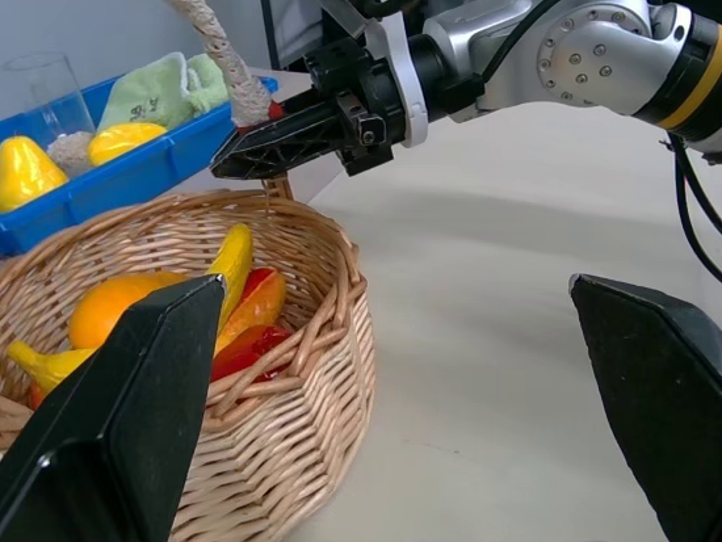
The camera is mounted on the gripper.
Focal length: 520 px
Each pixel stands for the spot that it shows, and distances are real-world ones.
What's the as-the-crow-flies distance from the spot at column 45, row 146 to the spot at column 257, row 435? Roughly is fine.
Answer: It comes to 516 mm.
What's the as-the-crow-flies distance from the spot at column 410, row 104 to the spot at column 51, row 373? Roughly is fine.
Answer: It comes to 212 mm.
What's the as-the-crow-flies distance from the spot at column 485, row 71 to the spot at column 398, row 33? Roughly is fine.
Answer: It comes to 49 mm.
